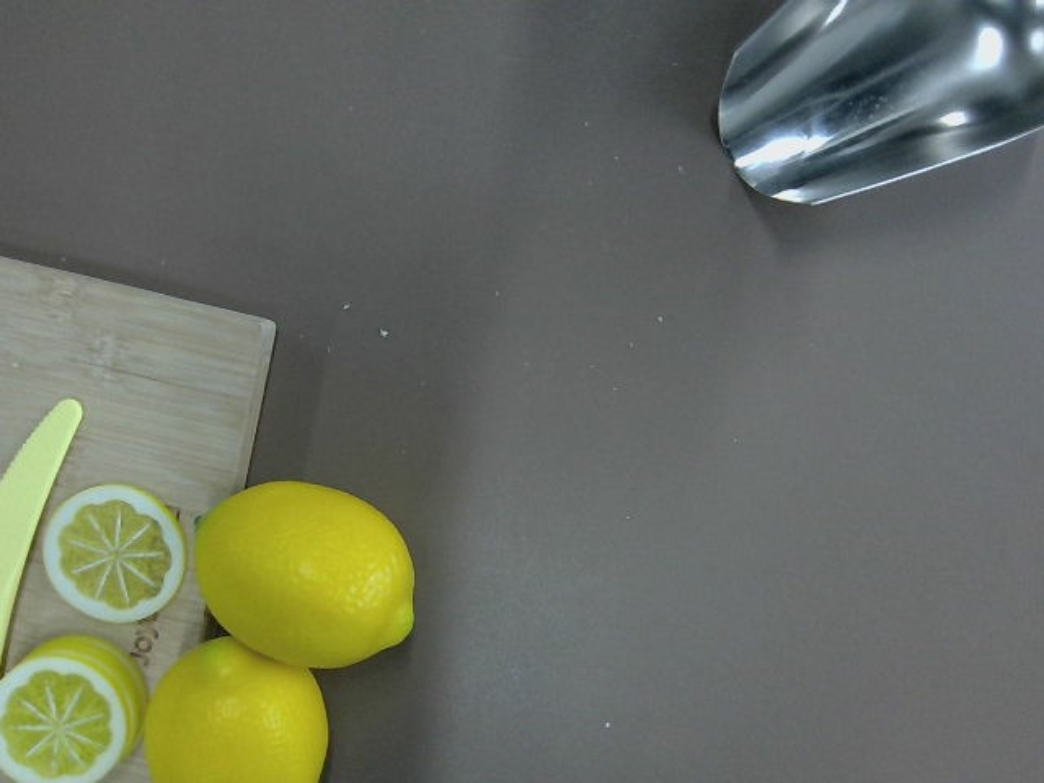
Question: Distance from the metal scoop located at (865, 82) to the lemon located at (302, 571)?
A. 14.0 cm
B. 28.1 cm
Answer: B

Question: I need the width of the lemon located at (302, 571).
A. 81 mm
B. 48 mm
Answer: A

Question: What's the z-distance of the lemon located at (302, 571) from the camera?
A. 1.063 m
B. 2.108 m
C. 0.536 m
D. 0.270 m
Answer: D

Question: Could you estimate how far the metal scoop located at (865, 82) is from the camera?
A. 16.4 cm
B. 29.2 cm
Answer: B

